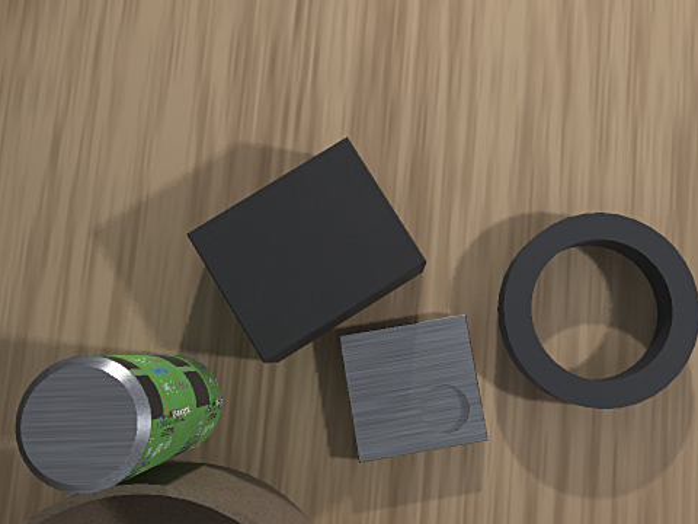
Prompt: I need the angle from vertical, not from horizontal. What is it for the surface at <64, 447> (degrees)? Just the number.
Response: 90

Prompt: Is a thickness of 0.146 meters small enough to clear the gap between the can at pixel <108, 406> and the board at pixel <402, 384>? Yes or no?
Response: no

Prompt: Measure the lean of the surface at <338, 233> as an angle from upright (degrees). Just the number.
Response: 90

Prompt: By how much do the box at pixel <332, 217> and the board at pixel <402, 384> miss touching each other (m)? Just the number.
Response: 0.006

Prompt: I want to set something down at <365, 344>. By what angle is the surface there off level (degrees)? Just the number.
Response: 0

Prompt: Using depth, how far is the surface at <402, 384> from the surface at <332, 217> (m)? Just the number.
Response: 0.100

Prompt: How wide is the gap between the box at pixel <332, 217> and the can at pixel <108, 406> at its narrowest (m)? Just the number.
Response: 0.034

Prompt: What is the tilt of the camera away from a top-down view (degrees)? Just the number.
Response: 8

